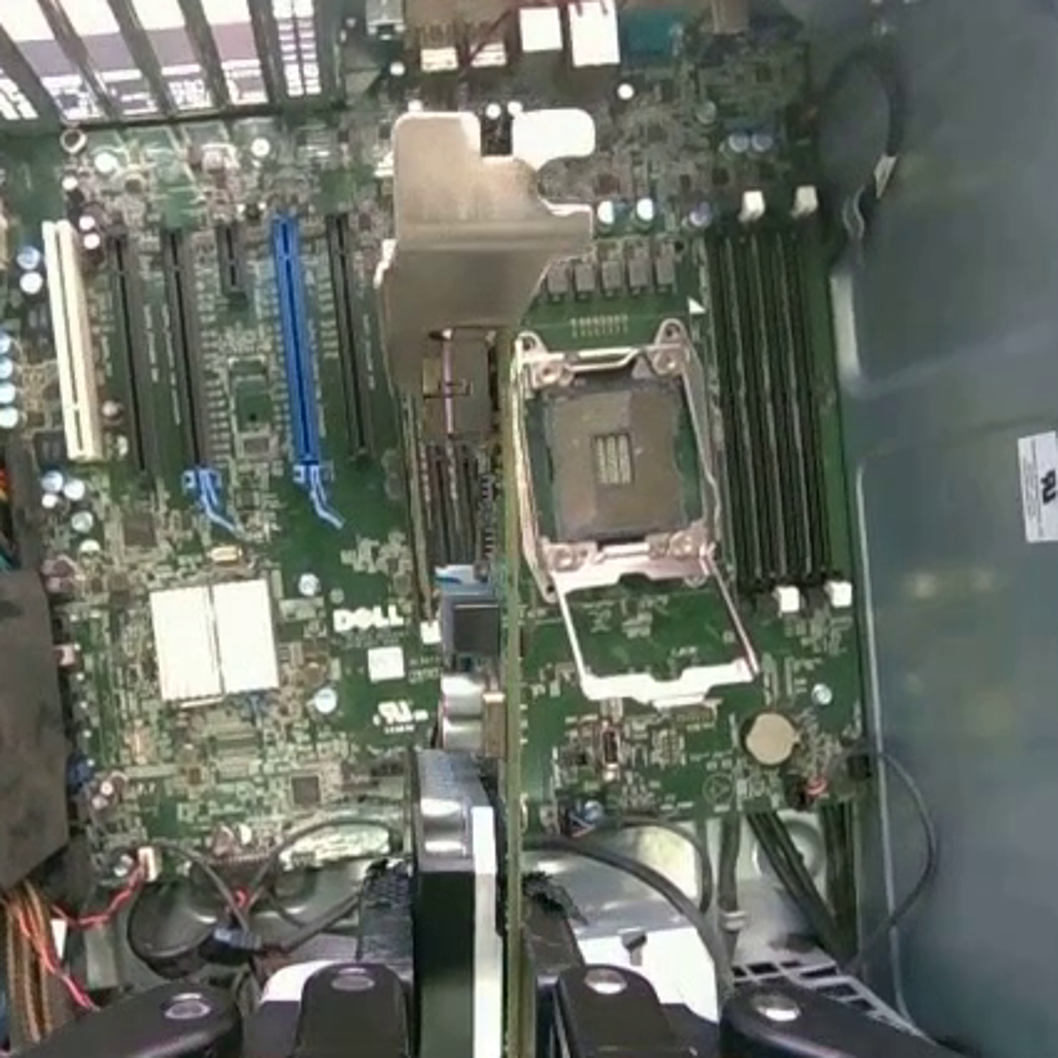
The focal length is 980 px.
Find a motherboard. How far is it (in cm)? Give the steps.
Location: (260, 533)
Edge pixels: (40, 484), (835, 405)
Size in the image = √((835 - 40)² + (484 - 405)²) = 799 px
Physical size ≈ 30.4 cm
Distance from the camera = focal length × physical size / size in the image = 980 × 30.4 / 799 = 37.3 cm
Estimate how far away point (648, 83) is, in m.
0.372
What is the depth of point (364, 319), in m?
0.371
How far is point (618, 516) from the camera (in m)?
0.376
